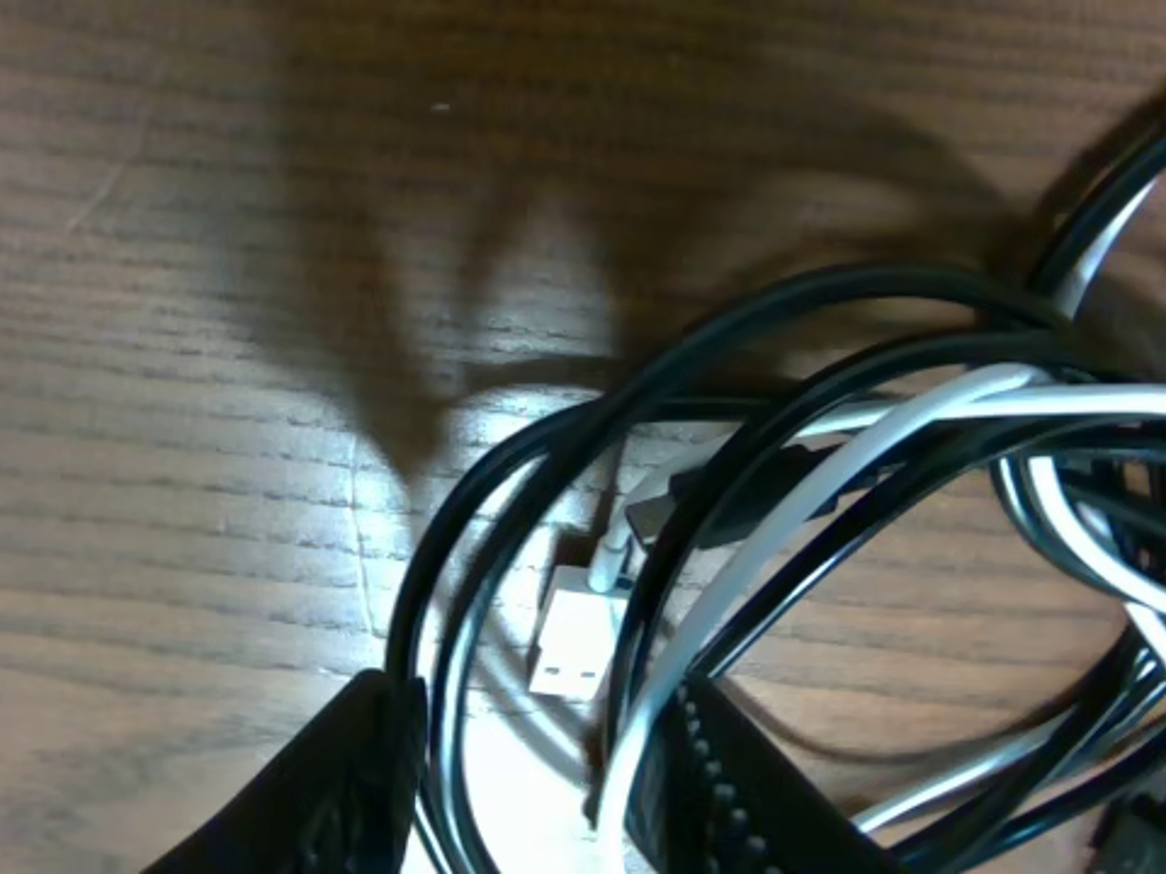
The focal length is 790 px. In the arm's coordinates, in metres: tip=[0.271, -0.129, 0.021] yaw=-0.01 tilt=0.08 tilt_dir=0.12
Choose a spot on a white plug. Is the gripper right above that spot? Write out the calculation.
White plug: at (579, 620)
Going straight down, the gripper lands at: (514, 600)
Offset right in the picture: about 0.011 m
Offset up in the picture: about -0.009 m
Picture right, in the arm's axes = (cos(yaw), sin(yaw)) = (cos(-0.01), sin(-0.01)) = (1.000, -0.010)
Picture up, in the arm's axes = (-sin(yaw), cos(yaw)) = (0.010, 1.000)
Move = offset right * picture right + offset up * picture up = 0.011 * (1.000, -0.010) + (-0.009) * (0.010, 1.000) = (0.011, -0.009) m
Goal = tip + move = (0.271, -0.129) + (0.011, -0.009) = (0.282, -0.138) m
Distance to move = sqrt(0.011^2 + (-0.009)^2) = 0.014 m
Lined up (within 0.02 m)? 0.014 < 0.02, so yes
